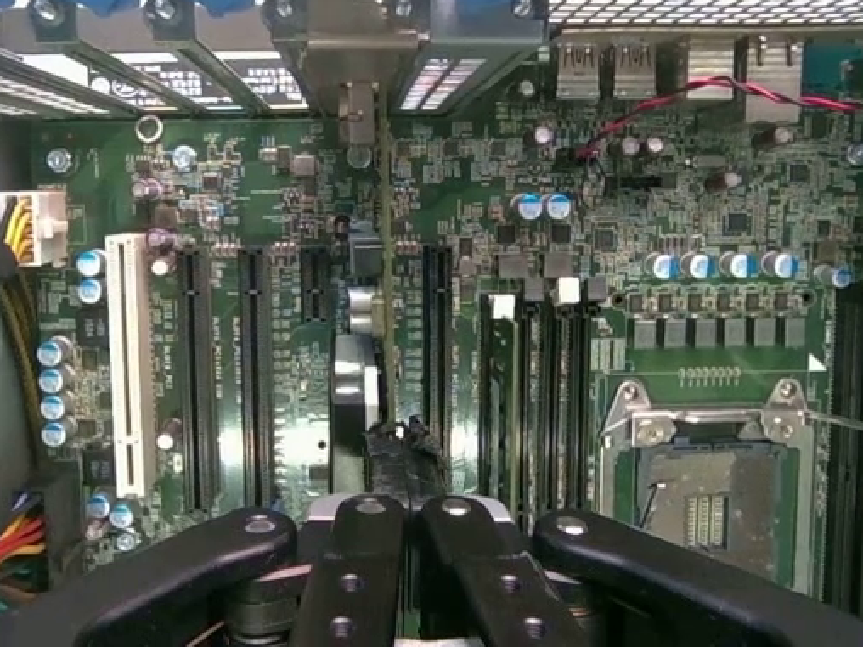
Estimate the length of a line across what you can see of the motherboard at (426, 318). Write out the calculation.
Physical size ≈ 27.5 cm
Edges: (39, 304), (835, 334)
Size in pixels = sqrt((835 - 39)^2 + (334 - 304)^2) = 797 px
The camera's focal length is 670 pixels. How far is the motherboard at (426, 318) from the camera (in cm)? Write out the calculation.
Depth = focal length * physical size / size in pixels = 670 * 27.5 / 797 = 23.1 cm
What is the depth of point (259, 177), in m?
0.224
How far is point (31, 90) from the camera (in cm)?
16.4
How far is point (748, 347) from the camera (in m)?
0.230
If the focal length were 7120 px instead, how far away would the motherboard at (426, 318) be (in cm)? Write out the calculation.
Depth = focal length * physical size / size in pixels = 7120 * 27.5 / 797 = 245.7 cm
